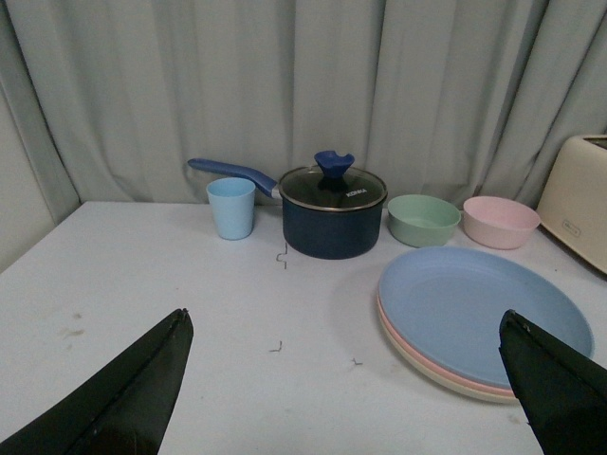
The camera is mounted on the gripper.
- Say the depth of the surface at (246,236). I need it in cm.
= 62.1
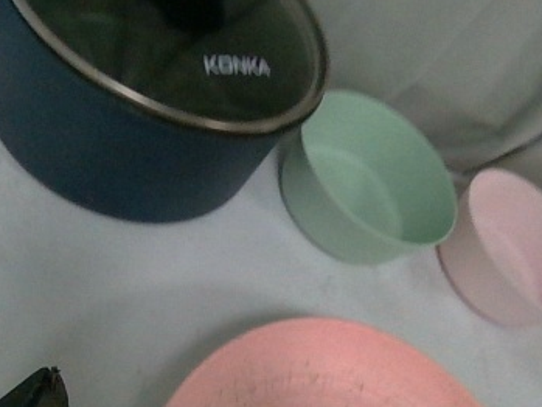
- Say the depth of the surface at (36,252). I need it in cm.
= 28.2
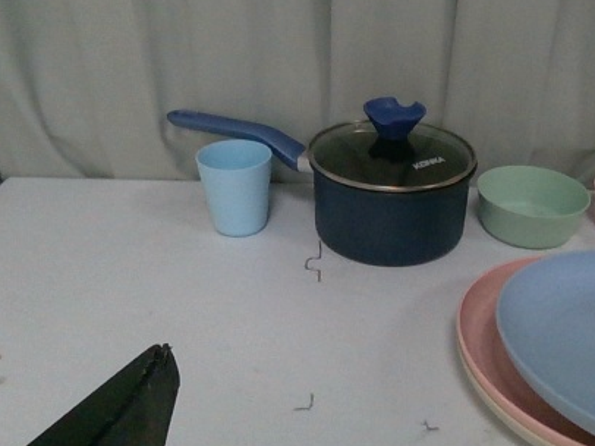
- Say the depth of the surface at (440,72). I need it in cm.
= 61.4
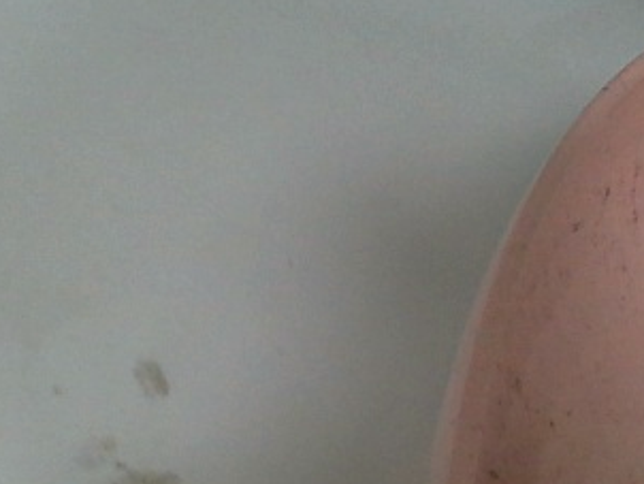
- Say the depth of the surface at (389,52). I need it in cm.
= 31.7
